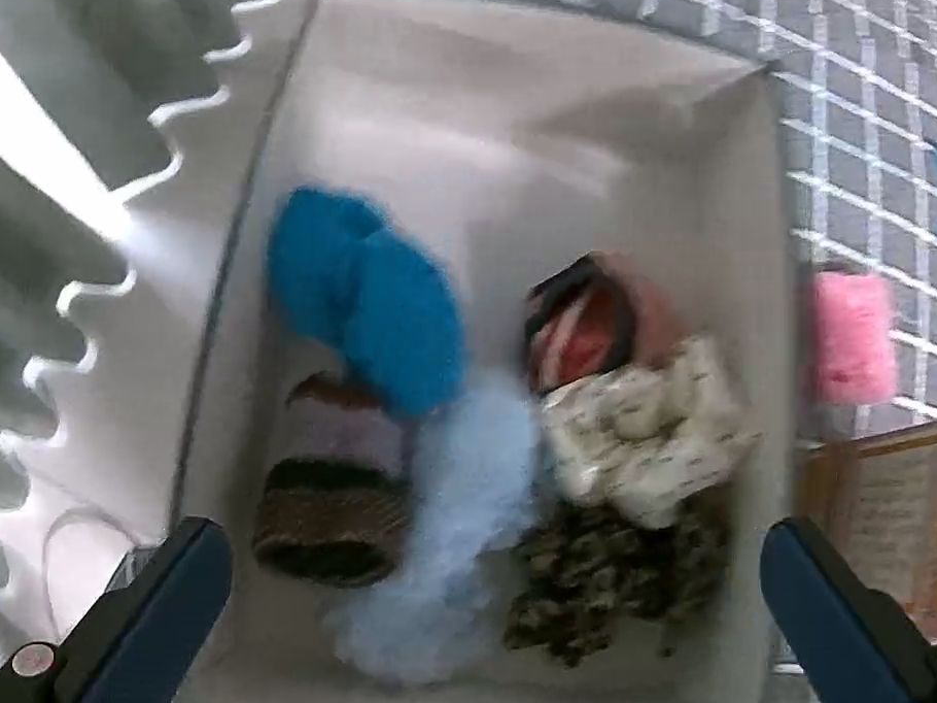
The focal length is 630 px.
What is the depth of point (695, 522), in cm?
22.0
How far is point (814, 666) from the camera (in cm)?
8.1
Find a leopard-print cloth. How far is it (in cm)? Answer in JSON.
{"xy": [613, 578], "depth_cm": 22.0}
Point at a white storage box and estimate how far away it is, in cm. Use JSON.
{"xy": [772, 300], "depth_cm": 22.9}
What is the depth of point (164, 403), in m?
0.80
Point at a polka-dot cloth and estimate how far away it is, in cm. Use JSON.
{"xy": [644, 429], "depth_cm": 24.7}
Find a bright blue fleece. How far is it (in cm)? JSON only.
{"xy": [367, 300], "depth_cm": 22.3}
